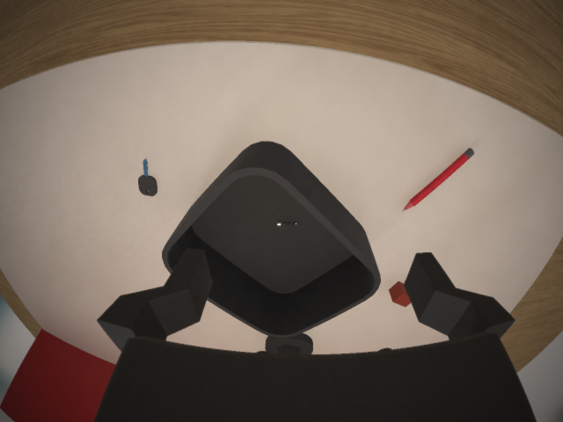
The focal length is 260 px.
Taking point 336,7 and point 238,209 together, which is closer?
point 238,209

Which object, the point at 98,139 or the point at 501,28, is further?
the point at 501,28

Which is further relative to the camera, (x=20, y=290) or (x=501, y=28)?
(x=501, y=28)

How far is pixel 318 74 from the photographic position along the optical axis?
0.707ft

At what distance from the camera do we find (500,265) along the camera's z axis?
1.062 ft

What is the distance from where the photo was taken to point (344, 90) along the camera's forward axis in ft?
0.726

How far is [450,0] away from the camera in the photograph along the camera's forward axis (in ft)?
1.824

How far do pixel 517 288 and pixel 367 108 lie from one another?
0.509 metres

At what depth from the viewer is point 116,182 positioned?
288mm

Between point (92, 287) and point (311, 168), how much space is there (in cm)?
49.5

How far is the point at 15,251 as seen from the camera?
40.9cm

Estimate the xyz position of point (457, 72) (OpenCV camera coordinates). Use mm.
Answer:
(658, -526, 701)

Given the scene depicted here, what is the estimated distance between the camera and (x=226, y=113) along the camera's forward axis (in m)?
0.241

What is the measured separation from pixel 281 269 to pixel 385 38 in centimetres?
83.2

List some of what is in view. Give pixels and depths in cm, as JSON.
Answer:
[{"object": "key", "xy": [147, 182], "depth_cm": 28.2}, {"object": "block", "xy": [399, 294], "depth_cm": 32.7}, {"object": "pen", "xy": [440, 178], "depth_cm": 25.0}, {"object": "bin", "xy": [271, 257], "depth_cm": 32.7}]

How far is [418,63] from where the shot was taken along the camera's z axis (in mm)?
712

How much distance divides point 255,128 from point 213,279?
0.179m

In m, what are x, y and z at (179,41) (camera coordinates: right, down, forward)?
(-0.370, -0.604, 0.728)
